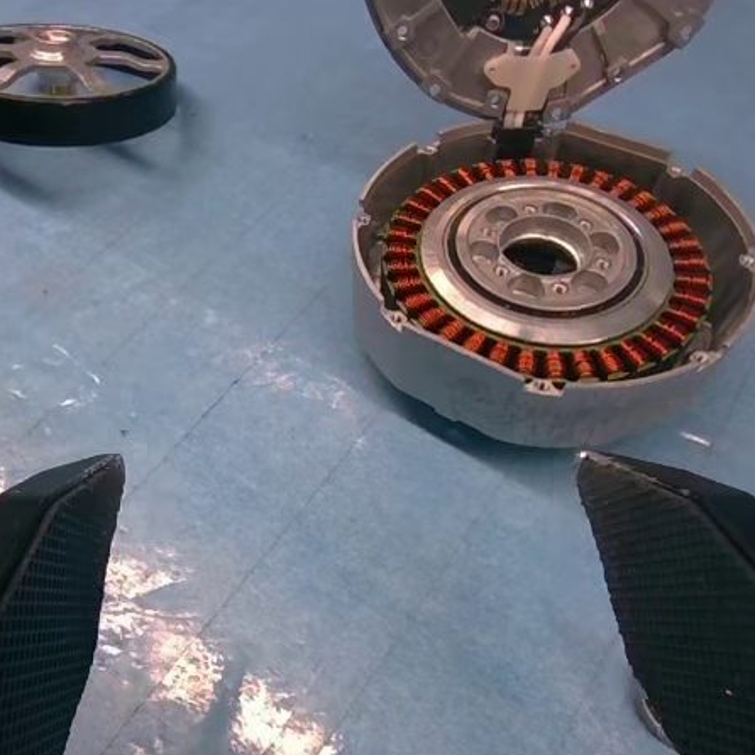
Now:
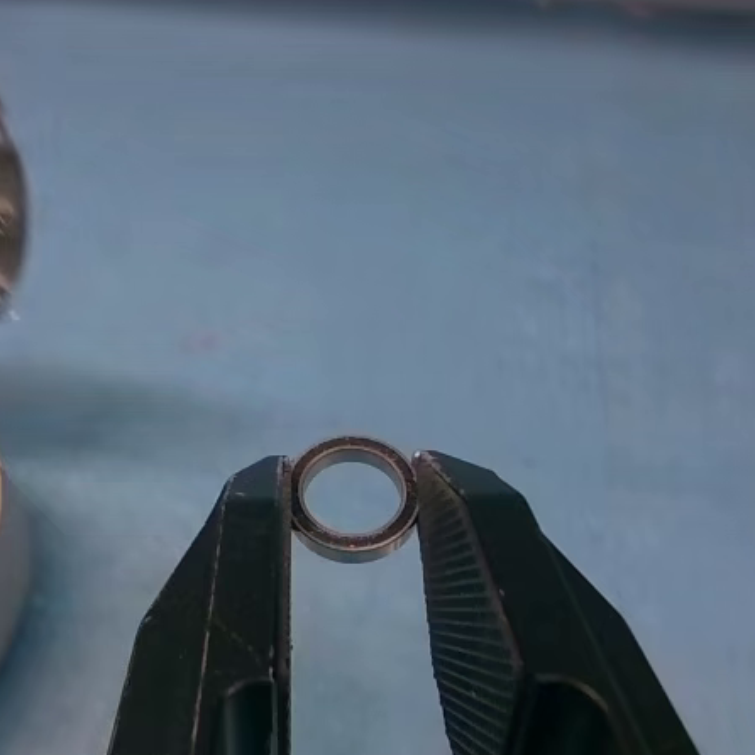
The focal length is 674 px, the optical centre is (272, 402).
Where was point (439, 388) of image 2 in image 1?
hidden
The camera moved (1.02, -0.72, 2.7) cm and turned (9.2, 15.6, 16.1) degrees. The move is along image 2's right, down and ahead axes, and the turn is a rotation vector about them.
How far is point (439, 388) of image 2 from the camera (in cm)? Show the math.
Same point in image 1: hidden, so can't triangulate
Depth ≈ 19.3 cm
